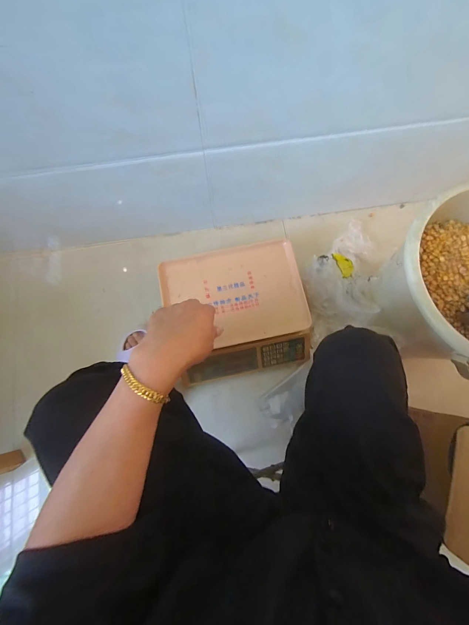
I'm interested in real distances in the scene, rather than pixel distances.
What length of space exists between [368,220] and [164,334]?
770mm

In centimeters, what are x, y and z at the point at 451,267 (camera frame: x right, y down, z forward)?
(40.9, -8.5, 52.7)

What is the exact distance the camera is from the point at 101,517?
22.9 centimetres

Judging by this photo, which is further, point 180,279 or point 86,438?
point 180,279

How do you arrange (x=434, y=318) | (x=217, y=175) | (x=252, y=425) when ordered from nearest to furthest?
(x=434, y=318)
(x=217, y=175)
(x=252, y=425)

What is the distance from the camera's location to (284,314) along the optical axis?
656 mm

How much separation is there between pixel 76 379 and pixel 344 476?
34.3 centimetres

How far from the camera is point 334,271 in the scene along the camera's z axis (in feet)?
2.117

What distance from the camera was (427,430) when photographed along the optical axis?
23.48 inches

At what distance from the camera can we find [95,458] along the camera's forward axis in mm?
245

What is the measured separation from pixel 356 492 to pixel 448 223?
1.829 ft

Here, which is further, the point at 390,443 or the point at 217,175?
the point at 217,175

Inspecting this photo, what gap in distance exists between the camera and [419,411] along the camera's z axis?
2.129 feet

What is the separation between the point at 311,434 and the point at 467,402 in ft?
1.807

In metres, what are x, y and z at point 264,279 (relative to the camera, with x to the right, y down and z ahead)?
(0.073, -0.079, 0.672)

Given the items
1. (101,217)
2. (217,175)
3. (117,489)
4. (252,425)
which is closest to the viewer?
(117,489)

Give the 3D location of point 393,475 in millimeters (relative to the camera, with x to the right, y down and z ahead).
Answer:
(190, 194, 332)

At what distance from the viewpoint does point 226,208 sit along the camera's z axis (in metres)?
0.752

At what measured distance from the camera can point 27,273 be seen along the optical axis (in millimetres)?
793

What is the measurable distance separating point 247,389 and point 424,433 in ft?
1.319

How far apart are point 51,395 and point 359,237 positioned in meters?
0.782

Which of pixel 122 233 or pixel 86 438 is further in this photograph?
pixel 122 233

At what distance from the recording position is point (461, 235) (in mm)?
559
